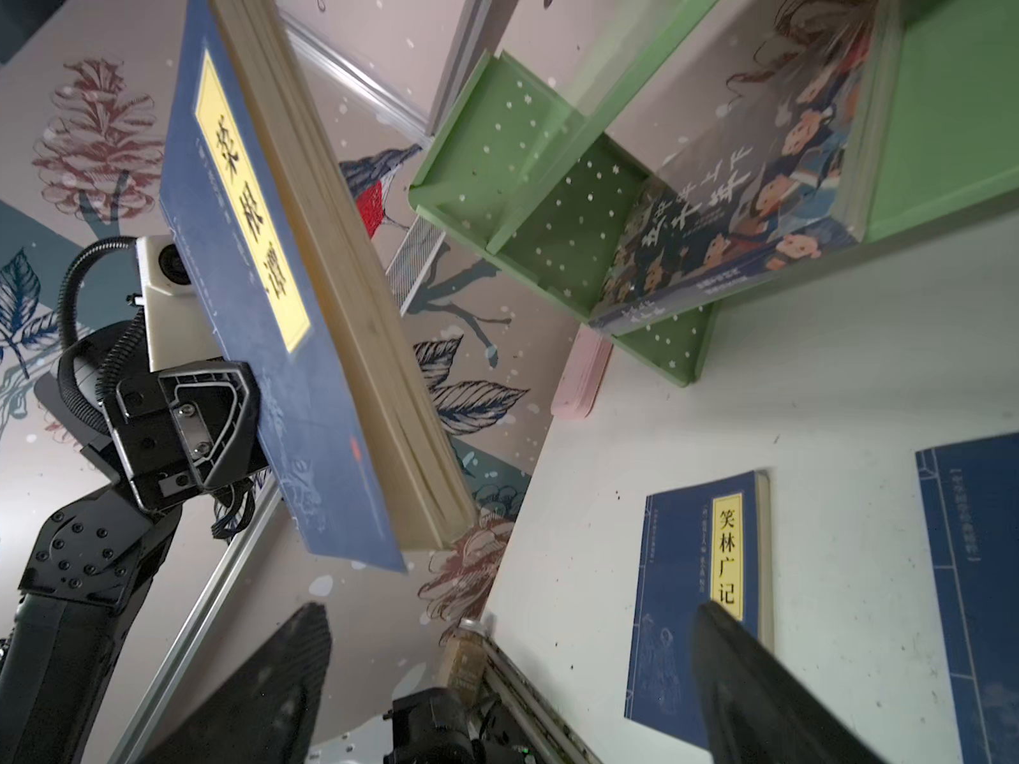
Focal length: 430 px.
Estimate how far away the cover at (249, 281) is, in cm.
15.4
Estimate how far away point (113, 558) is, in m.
0.285
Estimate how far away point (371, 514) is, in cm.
13.9
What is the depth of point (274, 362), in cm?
17.4
